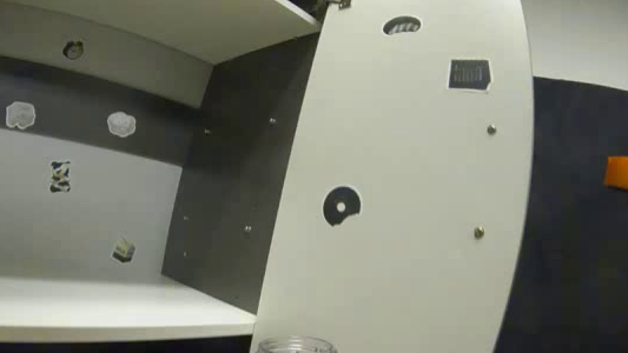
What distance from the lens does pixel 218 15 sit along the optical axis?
0.503m

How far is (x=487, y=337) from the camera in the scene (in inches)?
8.24

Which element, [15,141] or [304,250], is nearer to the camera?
[304,250]

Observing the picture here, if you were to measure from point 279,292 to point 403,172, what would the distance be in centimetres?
17.0

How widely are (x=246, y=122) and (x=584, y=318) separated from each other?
1.249m

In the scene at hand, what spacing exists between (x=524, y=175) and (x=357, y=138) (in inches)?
6.15

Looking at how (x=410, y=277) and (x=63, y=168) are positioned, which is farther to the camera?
(x=63, y=168)

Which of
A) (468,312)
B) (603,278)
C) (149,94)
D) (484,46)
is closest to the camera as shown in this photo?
(468,312)

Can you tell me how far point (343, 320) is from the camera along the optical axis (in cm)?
28.5

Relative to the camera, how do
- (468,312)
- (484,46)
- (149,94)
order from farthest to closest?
(149,94), (484,46), (468,312)

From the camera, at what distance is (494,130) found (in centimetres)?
25.9

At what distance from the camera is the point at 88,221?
499mm

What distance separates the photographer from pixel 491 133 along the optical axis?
26.0cm

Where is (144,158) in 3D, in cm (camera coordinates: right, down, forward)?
(-26.9, -4.6, 56.8)

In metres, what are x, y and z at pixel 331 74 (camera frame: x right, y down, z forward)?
(0.019, -0.126, 0.394)

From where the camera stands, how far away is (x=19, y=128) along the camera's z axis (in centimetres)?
42.6

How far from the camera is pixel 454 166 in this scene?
0.272 metres

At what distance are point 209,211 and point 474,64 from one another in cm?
38.8

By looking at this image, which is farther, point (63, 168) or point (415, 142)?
point (63, 168)

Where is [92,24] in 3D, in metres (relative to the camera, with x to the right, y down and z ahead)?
(-0.346, -0.318, 0.502)

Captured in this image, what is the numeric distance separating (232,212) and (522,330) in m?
0.866

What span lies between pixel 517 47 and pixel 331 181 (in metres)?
0.218

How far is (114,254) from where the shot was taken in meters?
0.519
